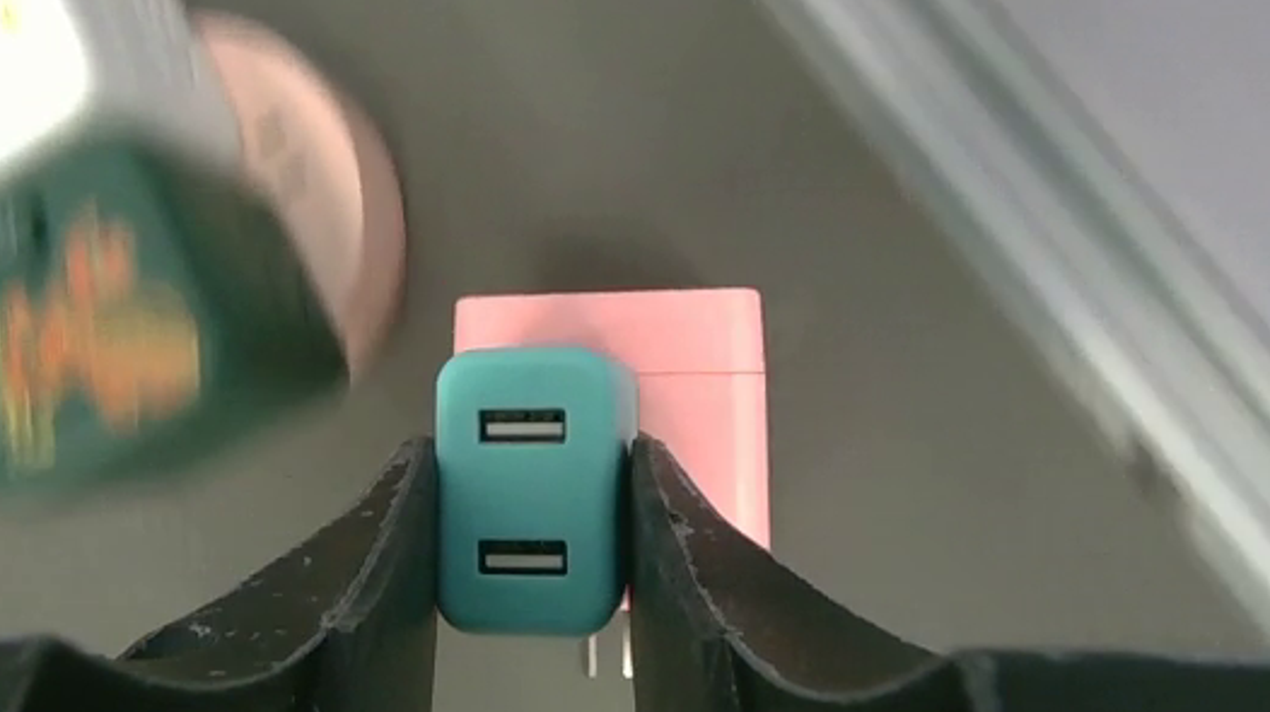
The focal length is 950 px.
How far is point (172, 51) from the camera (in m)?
0.200
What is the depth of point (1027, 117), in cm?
23.6
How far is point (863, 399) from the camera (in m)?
0.224
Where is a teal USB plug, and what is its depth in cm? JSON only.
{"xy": [532, 421], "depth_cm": 12.7}
